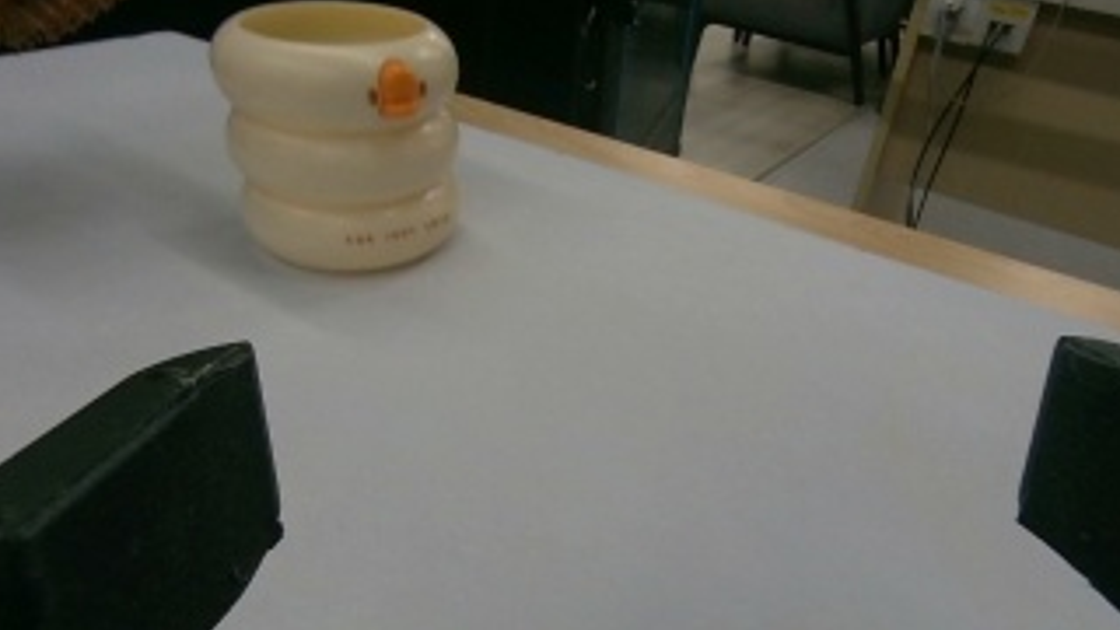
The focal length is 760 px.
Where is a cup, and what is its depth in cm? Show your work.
Pixel: (341, 127)
Edges: (229, 136), (456, 136)
Apparent size = 456 - 229 = 227 px
Real size: about 9.6 cm
Depth = focal length * real size / apparent size = 760 * 9.6 / 227 = 32.1 cm
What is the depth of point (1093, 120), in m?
1.277
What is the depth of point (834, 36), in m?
3.174
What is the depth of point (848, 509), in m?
0.257
